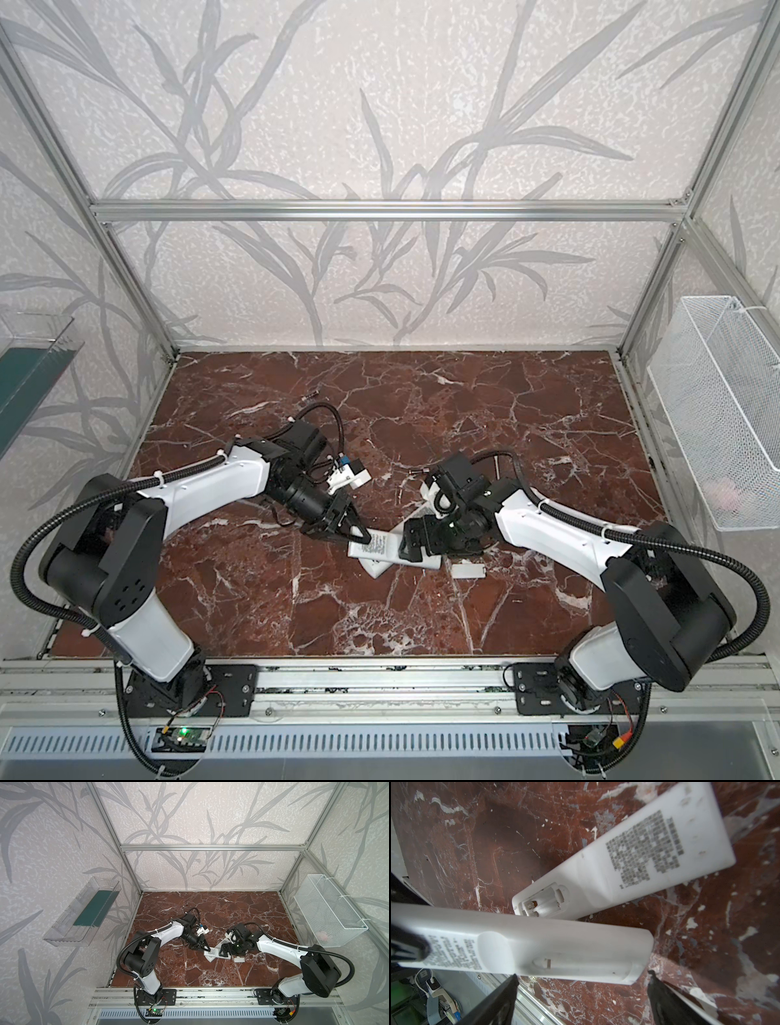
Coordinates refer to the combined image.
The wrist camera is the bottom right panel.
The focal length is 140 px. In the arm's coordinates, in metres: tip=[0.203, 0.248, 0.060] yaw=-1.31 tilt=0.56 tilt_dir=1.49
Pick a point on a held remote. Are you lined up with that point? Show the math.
Held remote: at (538, 942)
Spot straight below the gripper: (581, 979)
Error right in the picture ≈ -0.021 m
Error up in the picture ≈ 0.029 m
Picture right, in the arm's axes = (cos(yaw), sin(yaw)) = (cos(-1.31), sin(-1.31)) = (0.258, -0.966)
Picture up, in the arm's axes = (-sin(yaw), cos(yaw)) = (0.966, 0.258)
Move = error right * picture right + error up * picture up = -0.021 * (0.258, -0.966) + 0.029 * (0.966, 0.258) = (0.023, 0.028) m
Target = tip + move = (0.203, 0.248) + (0.023, 0.028) = (0.226, 0.276) m
Length of the move = sqrt(0.023^2 + 0.028^2) = 0.036 m
Lined up (within 0.02 m)? 0.036 >= 0.02, so no
